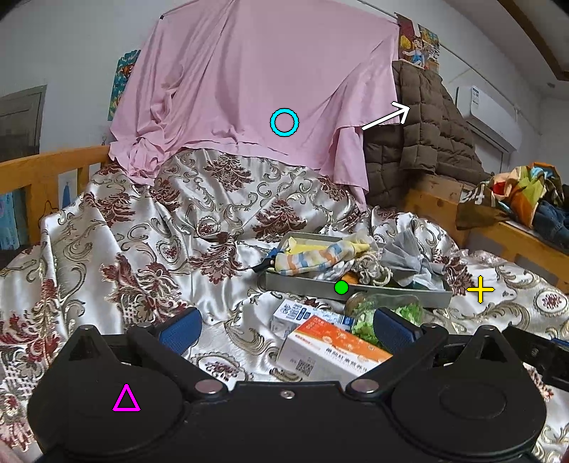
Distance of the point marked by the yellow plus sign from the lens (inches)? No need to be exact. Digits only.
18
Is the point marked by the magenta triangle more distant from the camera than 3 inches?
Nope
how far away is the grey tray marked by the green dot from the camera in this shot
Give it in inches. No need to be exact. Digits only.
17
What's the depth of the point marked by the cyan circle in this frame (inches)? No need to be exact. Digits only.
45
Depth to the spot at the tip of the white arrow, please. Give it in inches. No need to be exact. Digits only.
33
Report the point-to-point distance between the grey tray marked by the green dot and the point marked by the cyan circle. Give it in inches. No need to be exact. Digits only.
37
